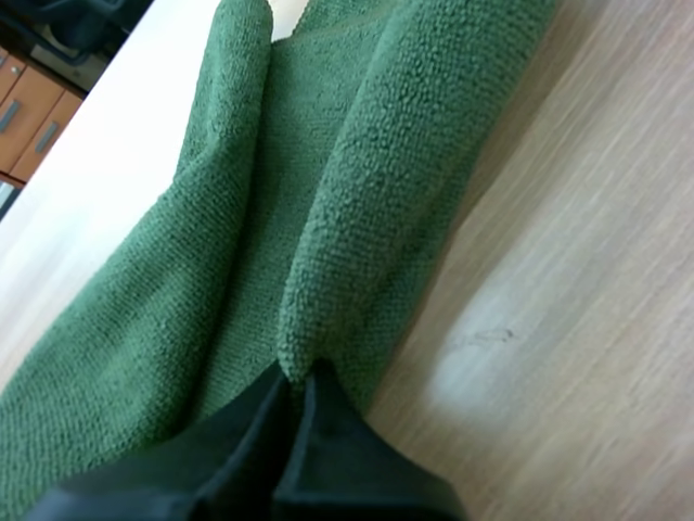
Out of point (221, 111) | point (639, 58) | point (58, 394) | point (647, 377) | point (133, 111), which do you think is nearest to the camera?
point (647, 377)

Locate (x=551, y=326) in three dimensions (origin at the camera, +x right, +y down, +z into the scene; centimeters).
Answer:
(5.2, 1.6, 10.8)

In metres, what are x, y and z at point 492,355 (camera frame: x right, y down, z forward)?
(0.038, 0.025, 0.114)

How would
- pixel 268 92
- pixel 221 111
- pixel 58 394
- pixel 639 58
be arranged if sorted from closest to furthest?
pixel 639 58, pixel 58 394, pixel 221 111, pixel 268 92

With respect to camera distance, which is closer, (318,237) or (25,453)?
(318,237)

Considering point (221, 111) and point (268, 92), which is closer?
point (221, 111)

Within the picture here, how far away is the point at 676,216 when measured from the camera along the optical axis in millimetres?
101

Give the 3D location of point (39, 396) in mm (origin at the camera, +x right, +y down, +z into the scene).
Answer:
(-105, 44, 139)

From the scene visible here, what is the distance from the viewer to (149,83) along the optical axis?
28.9 centimetres

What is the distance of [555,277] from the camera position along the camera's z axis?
0.365 ft

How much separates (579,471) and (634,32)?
0.121 m

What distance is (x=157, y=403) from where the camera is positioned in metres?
0.133

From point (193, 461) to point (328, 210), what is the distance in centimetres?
6.7

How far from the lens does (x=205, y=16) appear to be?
273 millimetres

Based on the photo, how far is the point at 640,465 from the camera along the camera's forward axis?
90 mm

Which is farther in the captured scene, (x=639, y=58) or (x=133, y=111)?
(x=133, y=111)

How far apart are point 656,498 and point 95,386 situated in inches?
6.19

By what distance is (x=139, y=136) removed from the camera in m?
0.270

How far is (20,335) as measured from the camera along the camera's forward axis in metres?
0.274

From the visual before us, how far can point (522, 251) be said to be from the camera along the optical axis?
118mm

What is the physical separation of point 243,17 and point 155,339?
14.1 cm

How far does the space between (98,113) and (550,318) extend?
0.354 m

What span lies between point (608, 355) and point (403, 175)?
0.067 metres
